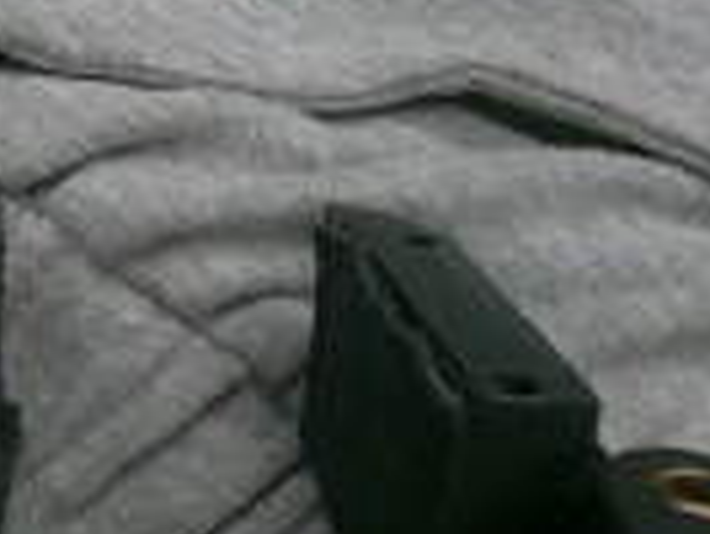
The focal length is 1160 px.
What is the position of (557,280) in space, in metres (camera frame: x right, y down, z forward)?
(0.021, 0.001, 0.135)

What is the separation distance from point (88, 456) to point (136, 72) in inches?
2.02

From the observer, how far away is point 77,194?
0.119 meters

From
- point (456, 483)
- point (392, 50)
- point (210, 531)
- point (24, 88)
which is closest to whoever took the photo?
point (456, 483)

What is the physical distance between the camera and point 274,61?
14.2 centimetres

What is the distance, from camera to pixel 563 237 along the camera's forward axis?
0.456 feet

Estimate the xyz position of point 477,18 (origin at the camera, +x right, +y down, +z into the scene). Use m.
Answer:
(0.014, -0.031, 0.155)

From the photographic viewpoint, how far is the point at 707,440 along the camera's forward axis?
5.22 inches

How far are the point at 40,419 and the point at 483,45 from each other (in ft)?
0.249

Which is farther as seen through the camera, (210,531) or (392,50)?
(392,50)

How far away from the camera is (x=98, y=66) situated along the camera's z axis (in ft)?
0.432

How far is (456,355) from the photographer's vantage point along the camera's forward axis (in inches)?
3.13

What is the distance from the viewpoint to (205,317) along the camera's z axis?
11.5cm

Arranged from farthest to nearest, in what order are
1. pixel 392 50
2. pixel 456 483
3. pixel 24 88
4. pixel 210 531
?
1. pixel 392 50
2. pixel 24 88
3. pixel 210 531
4. pixel 456 483

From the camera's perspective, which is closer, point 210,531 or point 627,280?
point 210,531

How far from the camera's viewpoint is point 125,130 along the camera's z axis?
0.409ft

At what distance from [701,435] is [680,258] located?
0.064 ft

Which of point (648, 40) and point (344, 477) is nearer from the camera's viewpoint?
point (344, 477)

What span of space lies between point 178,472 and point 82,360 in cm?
1.5

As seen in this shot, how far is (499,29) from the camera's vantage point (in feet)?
0.508

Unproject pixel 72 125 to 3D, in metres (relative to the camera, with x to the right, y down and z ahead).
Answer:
(-0.030, -0.015, 0.122)

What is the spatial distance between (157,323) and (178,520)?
0.073ft

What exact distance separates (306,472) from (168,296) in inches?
0.92
